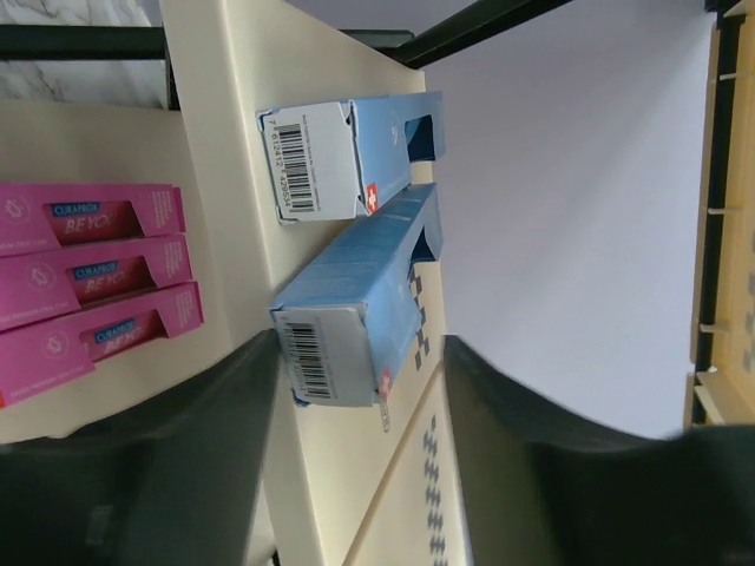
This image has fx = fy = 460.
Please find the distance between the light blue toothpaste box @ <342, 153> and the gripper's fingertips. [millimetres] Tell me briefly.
Approximately 61 millimeters.
